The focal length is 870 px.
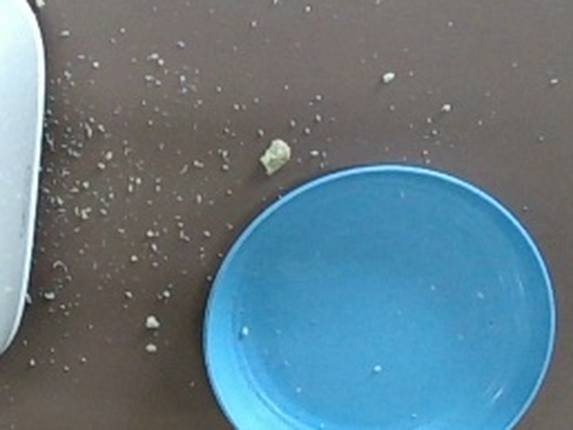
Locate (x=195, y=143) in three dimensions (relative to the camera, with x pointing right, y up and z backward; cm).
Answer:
(-5.1, 4.0, -47.8)

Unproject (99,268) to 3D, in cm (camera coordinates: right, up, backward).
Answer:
(-10.8, -3.1, -49.1)

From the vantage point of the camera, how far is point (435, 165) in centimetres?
49.7

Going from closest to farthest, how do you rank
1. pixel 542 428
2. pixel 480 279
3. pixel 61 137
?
pixel 61 137
pixel 480 279
pixel 542 428

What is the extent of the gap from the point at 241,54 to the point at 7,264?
0.167 meters

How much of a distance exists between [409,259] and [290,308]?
2.87 inches

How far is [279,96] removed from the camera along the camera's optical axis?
0.476m

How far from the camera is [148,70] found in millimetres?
464

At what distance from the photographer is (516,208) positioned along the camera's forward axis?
0.508 metres

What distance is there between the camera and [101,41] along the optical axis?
457 mm

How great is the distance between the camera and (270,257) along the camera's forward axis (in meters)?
0.491

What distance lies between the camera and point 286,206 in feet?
1.554

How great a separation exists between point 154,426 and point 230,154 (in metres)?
0.174

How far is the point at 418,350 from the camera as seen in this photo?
20.49 inches

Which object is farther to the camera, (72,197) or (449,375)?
(449,375)

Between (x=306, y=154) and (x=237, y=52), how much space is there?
6.9 centimetres

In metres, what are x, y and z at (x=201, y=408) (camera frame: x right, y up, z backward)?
(-0.052, -0.117, -0.521)

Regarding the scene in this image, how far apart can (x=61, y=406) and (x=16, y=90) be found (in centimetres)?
21.7

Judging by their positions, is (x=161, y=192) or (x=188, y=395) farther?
(x=188, y=395)

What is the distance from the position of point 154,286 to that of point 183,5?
160 mm

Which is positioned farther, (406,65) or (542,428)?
(542,428)

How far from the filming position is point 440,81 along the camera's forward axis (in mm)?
484

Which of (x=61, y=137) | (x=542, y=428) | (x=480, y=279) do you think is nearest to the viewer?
(x=61, y=137)
